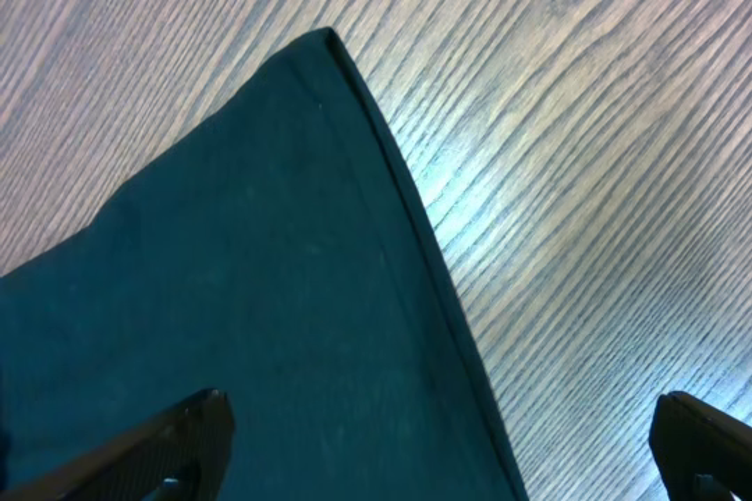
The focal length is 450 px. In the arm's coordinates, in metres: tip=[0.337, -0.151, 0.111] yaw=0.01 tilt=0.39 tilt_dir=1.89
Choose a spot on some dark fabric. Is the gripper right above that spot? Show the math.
Dark fabric: at (248, 280)
Where the gripper would land: (473, 308)
Offset right in the image ≈ -0.112 m
Offset up in the image ≈ 0.011 m
Image right, in the arm's axes = (cos(yaw), sin(yaw)) = (cos(0.01), sin(0.01)) = (1.000, 0.010)
Image up, in the arm's axes = (-sin(yaw), cos(yaw)) = (-0.010, 1.000)
Move = offset right × image right + offset up × image up = -0.112 × (1.000, 0.010) + 0.011 × (-0.010, 1.000) = (-0.112, 0.010) m
Goal = tip + move = (0.337, -0.151) + (-0.112, 0.010) = (0.225, -0.141) m
Length of the move = √((-0.112)² + 0.010²) = 0.112 m
Lined up (within 0.02 m)? 0.112 ≥ 0.02, so no
